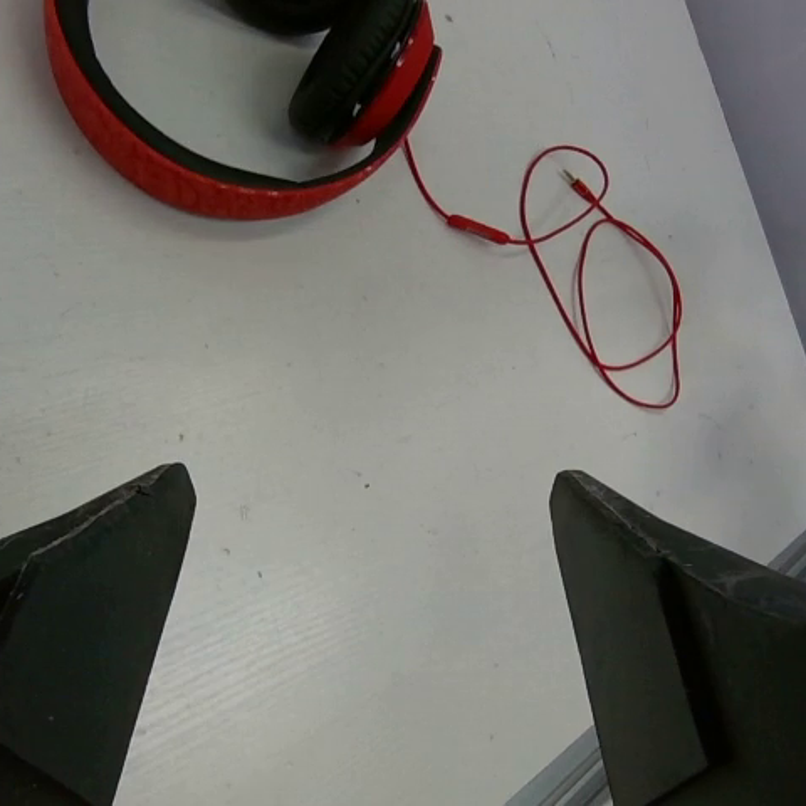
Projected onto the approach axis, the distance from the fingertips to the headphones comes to 0.238 m.
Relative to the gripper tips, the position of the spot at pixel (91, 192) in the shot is higher.
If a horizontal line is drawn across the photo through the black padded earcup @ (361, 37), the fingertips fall below it.
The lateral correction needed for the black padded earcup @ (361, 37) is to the left.
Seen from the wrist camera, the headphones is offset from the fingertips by 0.009 m left.
